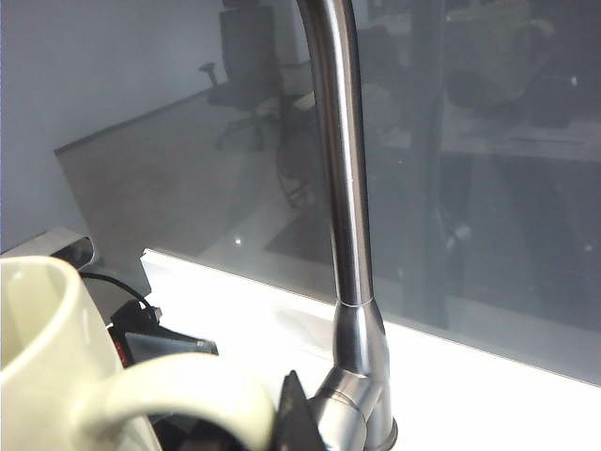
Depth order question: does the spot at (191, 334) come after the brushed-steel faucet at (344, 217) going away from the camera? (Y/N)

Y

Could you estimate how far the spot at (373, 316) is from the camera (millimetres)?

288 millimetres

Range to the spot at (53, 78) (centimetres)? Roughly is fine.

47 centimetres

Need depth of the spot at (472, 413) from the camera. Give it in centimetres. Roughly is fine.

35 centimetres

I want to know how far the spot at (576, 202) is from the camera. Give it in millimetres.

253 millimetres

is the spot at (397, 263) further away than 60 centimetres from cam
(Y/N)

N

